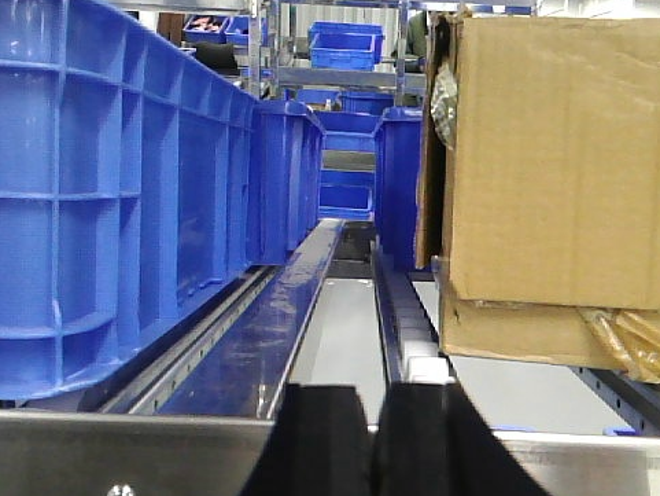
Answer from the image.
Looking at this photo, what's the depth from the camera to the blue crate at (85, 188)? About 30.4 cm from the camera.
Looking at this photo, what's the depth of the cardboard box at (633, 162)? About 36.8 cm from the camera.
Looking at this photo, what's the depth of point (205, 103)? About 47.9 cm from the camera.
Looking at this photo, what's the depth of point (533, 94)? About 37.2 cm from the camera.
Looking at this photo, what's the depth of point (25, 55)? About 27.0 cm from the camera.
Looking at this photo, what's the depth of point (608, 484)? About 20.4 cm from the camera.
